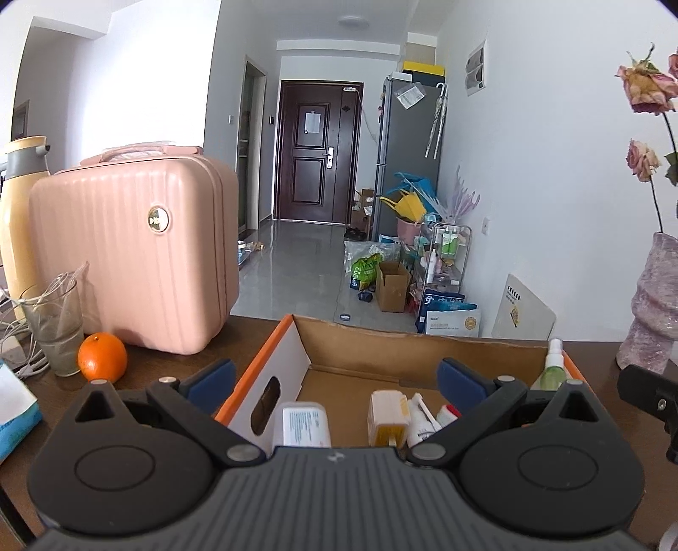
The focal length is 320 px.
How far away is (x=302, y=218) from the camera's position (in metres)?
4.630

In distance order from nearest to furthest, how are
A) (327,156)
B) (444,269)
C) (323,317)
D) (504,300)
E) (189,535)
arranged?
(189,535)
(504,300)
(444,269)
(323,317)
(327,156)

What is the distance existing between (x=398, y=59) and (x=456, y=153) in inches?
96.23

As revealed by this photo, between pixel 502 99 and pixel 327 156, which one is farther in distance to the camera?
pixel 327 156

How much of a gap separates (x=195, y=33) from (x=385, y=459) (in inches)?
117.39

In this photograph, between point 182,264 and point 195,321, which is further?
point 195,321

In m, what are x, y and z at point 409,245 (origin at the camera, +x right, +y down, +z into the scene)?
(0.551, -0.286, 2.388)

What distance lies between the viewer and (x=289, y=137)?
419.5 cm

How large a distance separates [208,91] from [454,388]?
2.722 m

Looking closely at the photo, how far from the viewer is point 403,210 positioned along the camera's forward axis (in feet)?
8.058

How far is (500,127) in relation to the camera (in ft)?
4.567

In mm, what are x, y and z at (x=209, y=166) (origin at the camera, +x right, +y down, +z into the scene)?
(-140, -127, 313)

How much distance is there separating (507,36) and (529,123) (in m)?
0.607

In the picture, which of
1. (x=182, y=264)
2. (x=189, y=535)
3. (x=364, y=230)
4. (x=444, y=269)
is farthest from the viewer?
(x=364, y=230)

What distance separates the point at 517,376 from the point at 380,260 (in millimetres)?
2212

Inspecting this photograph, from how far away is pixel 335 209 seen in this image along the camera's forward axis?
14.895ft

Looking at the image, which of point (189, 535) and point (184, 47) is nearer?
point (189, 535)

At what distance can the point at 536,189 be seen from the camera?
1.085 m

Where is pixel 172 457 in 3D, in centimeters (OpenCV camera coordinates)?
(-3.4, 3.6, 5.1)

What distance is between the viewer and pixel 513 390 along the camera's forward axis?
84mm

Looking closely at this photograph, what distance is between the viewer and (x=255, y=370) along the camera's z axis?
251 millimetres

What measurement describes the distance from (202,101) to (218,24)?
2.416 ft

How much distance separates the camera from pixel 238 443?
0.202ft
